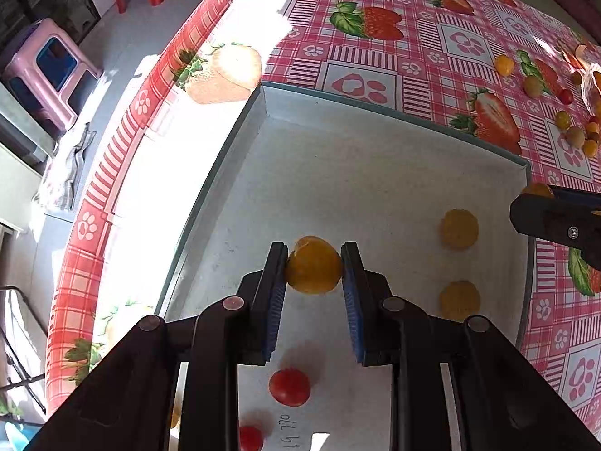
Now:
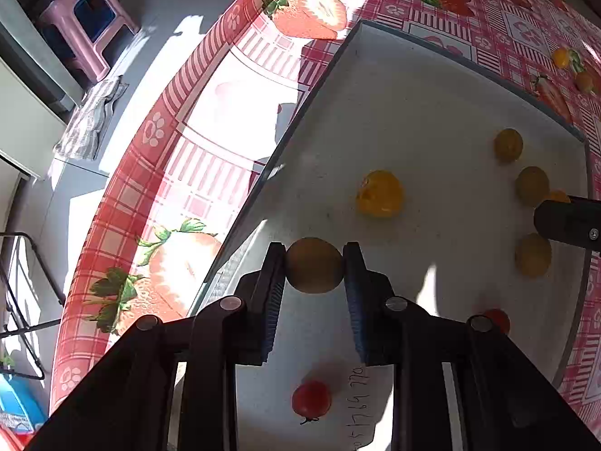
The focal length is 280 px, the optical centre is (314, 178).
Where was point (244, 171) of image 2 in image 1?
[169, 249]
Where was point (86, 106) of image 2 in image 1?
[58, 156]
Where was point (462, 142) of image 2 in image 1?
[377, 193]
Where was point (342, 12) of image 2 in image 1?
[258, 64]
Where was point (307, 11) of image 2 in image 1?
[222, 70]
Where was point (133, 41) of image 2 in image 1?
[97, 86]
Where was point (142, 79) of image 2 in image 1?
[107, 126]
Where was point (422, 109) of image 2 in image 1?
[333, 164]
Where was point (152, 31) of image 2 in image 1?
[114, 74]
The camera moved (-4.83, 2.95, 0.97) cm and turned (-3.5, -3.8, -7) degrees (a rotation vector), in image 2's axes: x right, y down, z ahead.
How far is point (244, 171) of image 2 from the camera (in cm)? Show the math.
In image 1: (169, 249)
Lens distortion: too large to triangulate
Depth by eye: about 16.3 cm
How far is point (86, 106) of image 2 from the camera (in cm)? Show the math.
In image 1: (58, 156)
Lens distortion: too large to triangulate
Depth by eye: about 86.0 cm
